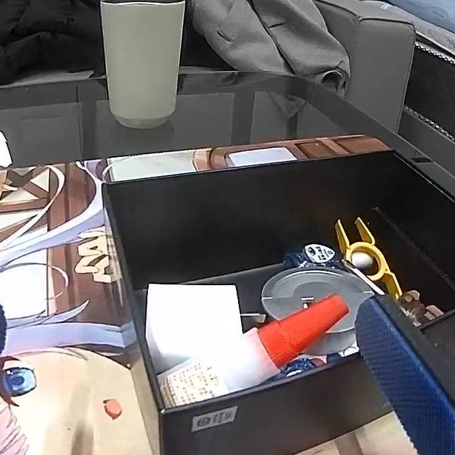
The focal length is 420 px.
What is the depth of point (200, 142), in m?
0.407
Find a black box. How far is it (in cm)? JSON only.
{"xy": [227, 225], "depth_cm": 21.9}
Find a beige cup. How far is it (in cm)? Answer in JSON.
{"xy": [144, 28], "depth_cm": 37.5}
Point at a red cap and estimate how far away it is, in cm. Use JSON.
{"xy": [284, 339], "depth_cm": 14.8}
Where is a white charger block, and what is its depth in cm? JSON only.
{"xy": [189, 320], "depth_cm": 17.6}
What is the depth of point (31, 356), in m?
0.185
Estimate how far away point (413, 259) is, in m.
0.216
